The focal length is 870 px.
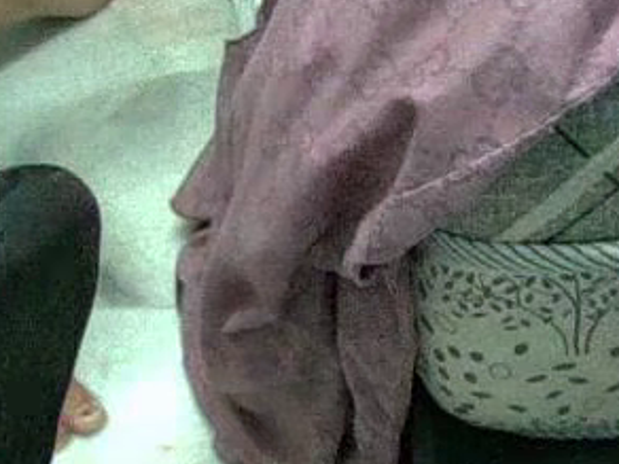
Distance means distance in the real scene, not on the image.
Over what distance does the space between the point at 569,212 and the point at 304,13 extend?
109 millimetres

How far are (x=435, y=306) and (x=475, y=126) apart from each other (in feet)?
0.34

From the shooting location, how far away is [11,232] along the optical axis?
0.08m

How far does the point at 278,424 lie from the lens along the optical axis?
53.3 centimetres

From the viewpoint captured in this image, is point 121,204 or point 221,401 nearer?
point 221,401

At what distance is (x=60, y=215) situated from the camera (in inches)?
3.48

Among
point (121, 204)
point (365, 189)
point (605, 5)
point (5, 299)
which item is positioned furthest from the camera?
point (121, 204)

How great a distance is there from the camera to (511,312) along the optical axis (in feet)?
1.01

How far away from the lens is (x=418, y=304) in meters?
0.33

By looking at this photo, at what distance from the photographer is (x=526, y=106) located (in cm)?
22.9

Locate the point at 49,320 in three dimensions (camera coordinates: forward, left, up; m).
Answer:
(0.085, 0.025, -0.009)

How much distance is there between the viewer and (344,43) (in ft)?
0.87

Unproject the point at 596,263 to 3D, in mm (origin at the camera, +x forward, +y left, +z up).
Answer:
(279, -93, -10)

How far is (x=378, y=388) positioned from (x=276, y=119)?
0.14 meters

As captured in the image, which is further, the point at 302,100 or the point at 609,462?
the point at 609,462

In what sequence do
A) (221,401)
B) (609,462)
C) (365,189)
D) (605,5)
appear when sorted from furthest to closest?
(221,401) → (609,462) → (365,189) → (605,5)

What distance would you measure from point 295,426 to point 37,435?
431 millimetres

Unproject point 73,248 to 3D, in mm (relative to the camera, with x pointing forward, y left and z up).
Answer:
(92, 25, -2)

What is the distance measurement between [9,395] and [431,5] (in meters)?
0.20

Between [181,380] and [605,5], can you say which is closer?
[605,5]

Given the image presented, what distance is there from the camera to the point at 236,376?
0.47 m

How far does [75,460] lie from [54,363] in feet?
2.11

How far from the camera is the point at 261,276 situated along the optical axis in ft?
1.08
